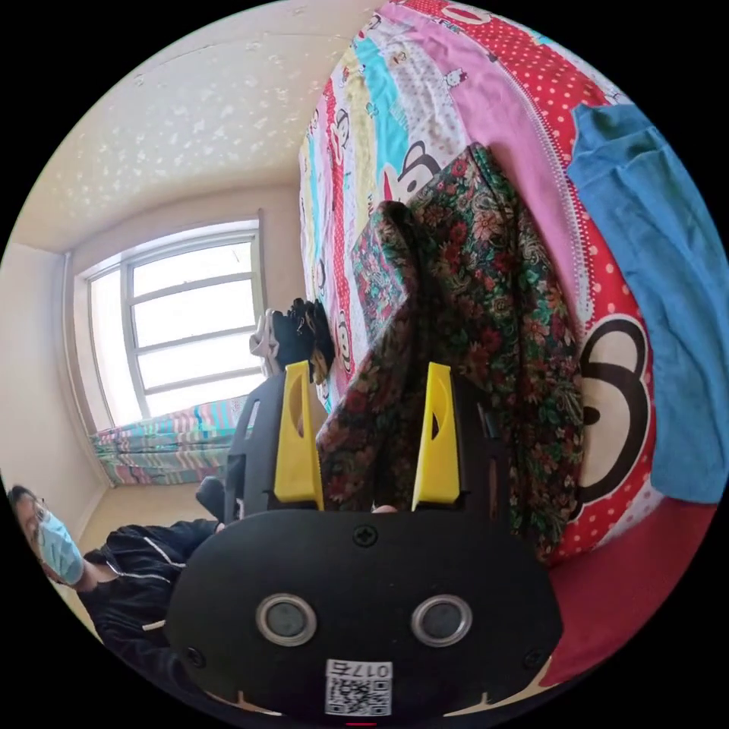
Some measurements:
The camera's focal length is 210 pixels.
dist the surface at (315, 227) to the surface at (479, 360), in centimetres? 81.5 centimeters
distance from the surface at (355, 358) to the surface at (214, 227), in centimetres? 145.2 centimeters
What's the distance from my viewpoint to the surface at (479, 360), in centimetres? 18.0 centimeters
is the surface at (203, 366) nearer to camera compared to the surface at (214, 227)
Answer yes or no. no
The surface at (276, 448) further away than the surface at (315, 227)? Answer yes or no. no
